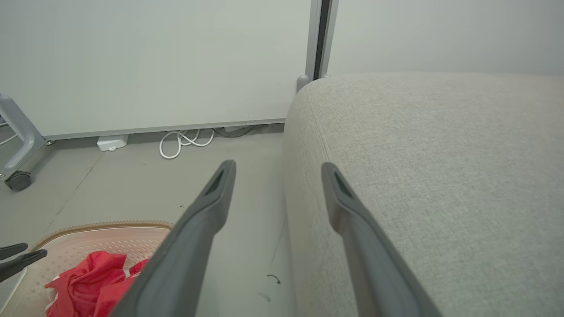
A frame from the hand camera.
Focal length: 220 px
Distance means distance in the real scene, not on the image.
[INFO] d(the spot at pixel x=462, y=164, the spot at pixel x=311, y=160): 6.6 inches.
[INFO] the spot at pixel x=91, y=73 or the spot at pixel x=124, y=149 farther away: The spot at pixel x=124, y=149.
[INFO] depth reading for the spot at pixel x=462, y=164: 8.6 inches.
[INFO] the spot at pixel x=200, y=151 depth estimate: 31.1 inches.
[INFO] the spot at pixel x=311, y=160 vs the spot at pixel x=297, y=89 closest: The spot at pixel x=311, y=160.
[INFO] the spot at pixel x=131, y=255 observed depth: 17.4 inches.
